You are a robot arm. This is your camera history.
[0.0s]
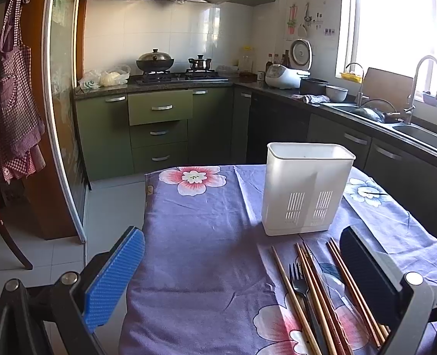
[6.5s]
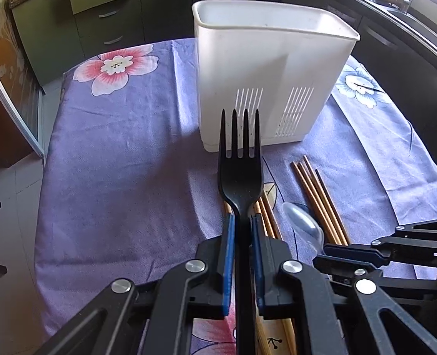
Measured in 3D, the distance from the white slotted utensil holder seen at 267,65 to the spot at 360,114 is 0.25 meters.
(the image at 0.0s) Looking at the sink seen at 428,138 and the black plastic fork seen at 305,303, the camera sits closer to the black plastic fork.
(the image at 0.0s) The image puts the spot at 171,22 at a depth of 1.90 meters.
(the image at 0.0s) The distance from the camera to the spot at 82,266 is 1.13 meters.
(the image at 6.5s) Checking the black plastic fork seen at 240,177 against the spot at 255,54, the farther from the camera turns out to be the spot at 255,54.
